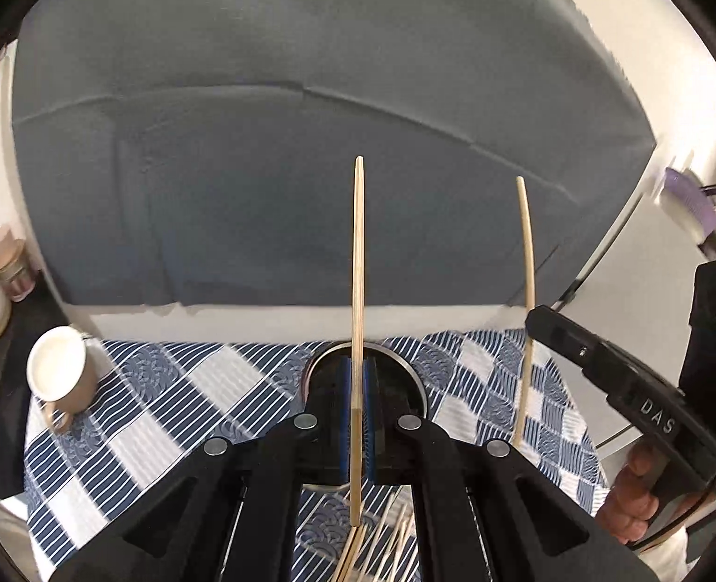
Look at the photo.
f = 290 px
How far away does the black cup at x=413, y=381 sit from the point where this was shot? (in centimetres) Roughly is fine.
~23 centimetres
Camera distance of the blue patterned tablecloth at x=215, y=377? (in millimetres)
~325 millimetres
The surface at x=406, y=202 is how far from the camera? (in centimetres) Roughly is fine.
~35 centimetres
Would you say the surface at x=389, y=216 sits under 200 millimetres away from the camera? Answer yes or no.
no
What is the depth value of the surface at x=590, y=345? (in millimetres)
~108 millimetres
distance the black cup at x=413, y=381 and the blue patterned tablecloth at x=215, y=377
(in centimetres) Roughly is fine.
~25 centimetres
